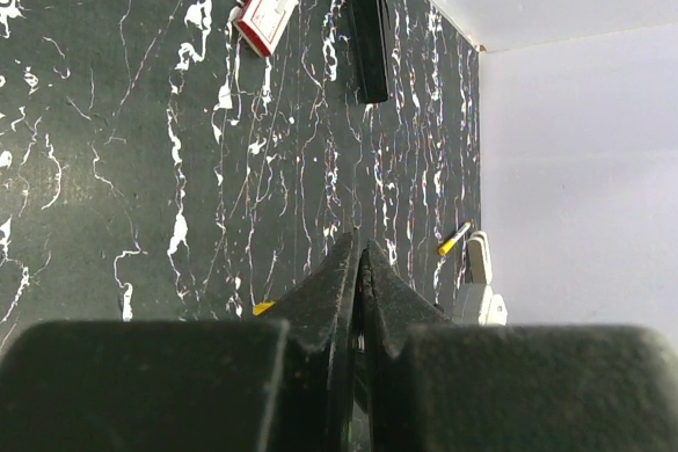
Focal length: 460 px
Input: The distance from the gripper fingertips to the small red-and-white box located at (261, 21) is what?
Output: 28 cm.
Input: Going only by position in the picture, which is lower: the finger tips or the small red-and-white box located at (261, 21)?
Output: The finger tips.
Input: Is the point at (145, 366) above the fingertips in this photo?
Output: No.
